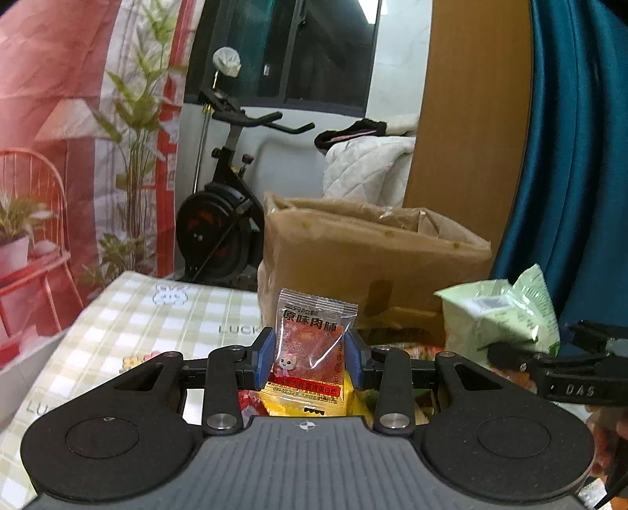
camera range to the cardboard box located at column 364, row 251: 0.300 m
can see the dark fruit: No
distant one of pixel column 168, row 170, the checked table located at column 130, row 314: Pixel column 168, row 170
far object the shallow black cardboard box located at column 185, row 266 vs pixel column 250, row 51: Shallow black cardboard box not visible
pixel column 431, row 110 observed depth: 0.647 m
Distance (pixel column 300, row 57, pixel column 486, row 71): 1.216 m
